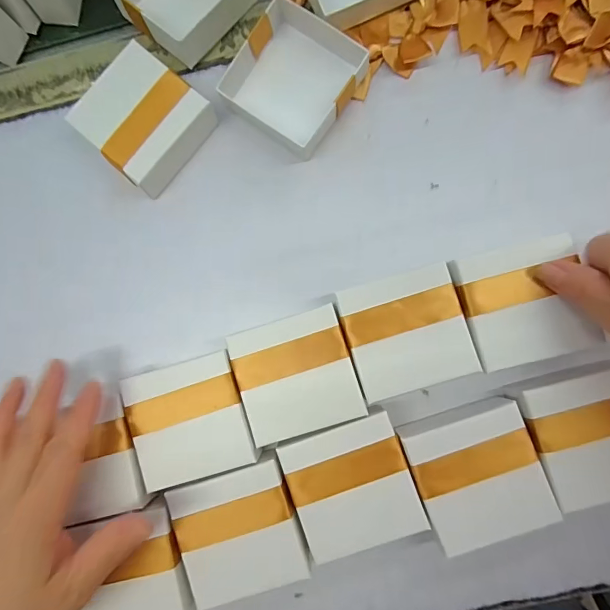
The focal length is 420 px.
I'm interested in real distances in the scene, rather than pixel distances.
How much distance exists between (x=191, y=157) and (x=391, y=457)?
235 mm

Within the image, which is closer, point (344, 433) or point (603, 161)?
point (344, 433)

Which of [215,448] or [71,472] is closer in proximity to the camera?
[71,472]

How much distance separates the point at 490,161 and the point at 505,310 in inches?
4.11

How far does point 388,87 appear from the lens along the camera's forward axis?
0.287m

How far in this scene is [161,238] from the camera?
29.5cm

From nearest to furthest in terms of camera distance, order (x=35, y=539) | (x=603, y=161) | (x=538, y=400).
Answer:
(x=35, y=539), (x=538, y=400), (x=603, y=161)

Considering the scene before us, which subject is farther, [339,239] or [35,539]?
[339,239]

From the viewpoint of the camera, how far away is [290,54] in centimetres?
27.9

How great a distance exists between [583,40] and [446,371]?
8.71 inches

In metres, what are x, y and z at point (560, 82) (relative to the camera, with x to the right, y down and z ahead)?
(0.165, -0.144, 0.280)

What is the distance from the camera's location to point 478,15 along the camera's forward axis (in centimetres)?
28.2

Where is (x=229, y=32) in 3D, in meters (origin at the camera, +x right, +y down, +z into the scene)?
(-0.054, -0.192, 0.291)

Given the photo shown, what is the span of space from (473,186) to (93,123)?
0.252 metres

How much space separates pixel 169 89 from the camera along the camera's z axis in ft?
0.861

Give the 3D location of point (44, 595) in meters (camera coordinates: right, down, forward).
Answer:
(-0.125, 0.139, 0.195)

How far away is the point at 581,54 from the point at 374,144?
0.456ft

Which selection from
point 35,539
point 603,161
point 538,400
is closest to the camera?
point 35,539

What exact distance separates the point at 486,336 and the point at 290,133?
0.567 feet

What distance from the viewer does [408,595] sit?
0.266 m

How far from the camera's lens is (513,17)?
27.4cm

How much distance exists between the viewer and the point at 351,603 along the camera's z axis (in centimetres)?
26.8

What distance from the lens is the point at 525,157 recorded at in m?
0.287
